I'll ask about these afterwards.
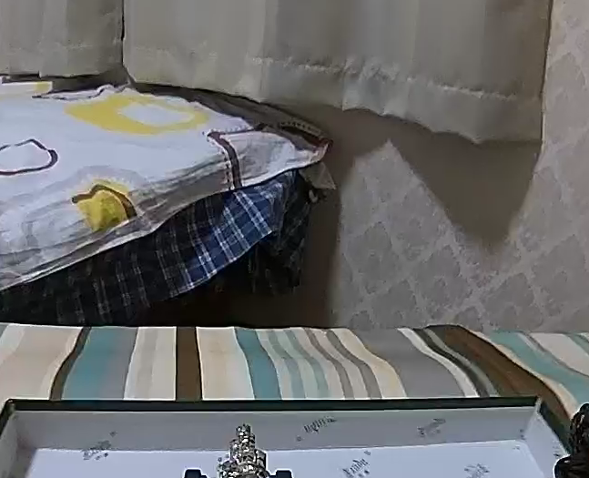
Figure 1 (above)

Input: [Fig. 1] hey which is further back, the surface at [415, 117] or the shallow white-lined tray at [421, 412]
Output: surface at [415, 117]
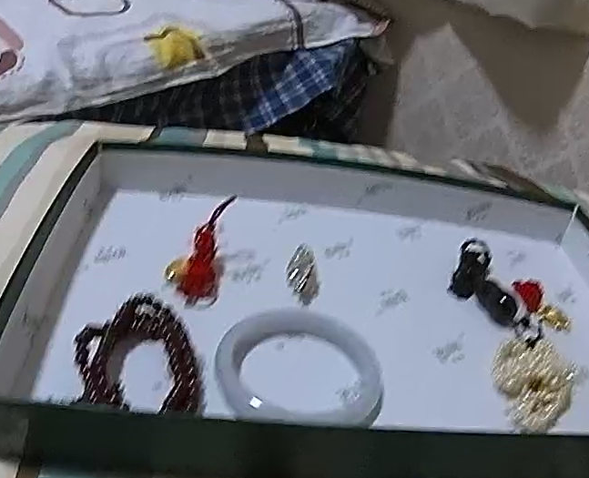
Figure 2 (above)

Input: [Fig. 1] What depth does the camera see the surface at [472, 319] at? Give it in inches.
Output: 38.2
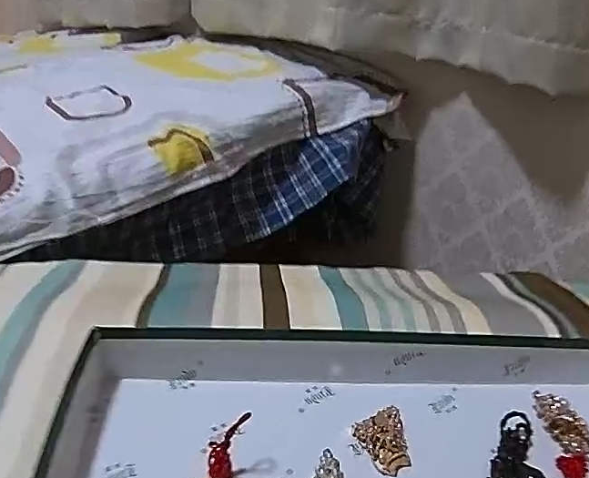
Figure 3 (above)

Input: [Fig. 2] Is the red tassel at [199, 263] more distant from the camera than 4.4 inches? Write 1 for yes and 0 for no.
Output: 1
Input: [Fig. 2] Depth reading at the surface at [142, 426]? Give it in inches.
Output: 6.4
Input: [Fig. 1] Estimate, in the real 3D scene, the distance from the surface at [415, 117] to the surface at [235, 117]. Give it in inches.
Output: 13.8
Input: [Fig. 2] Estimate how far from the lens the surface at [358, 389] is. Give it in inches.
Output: 9.1
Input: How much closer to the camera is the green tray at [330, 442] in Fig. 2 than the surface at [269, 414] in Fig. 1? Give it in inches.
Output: 5.1
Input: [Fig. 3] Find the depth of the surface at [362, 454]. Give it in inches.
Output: 10.6
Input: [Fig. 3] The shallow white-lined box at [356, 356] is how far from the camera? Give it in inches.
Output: 12.2
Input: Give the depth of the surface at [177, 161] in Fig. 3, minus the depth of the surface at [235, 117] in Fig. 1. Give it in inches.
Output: -13.5
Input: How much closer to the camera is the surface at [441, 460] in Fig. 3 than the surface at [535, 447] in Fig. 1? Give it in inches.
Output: 2.4
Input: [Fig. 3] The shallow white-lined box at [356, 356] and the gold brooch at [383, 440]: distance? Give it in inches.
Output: 2.1
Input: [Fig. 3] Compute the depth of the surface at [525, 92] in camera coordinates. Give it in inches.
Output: 33.7
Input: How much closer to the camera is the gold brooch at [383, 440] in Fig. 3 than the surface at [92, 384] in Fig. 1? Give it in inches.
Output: 2.6
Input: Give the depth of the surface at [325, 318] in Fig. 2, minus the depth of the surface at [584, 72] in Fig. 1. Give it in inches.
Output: -19.7
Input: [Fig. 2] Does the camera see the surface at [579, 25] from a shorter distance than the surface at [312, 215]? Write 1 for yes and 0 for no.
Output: 0
